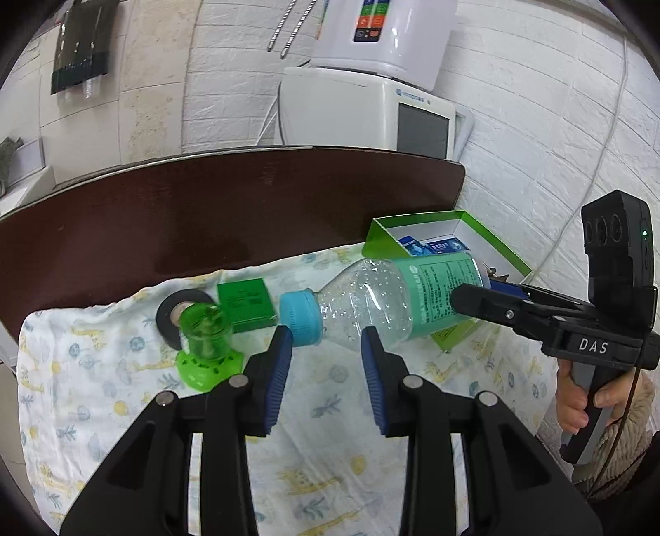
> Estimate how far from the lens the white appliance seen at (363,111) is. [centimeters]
approx. 35.1 centimeters
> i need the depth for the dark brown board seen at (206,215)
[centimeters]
approx. 23.5 centimeters
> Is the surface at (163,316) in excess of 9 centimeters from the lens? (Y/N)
Y
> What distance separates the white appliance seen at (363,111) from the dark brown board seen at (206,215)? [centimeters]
approx. 29.3 centimeters
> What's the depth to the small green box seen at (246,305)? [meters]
approx. 0.264 meters
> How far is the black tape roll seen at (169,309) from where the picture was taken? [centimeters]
approx. 23.6 centimeters
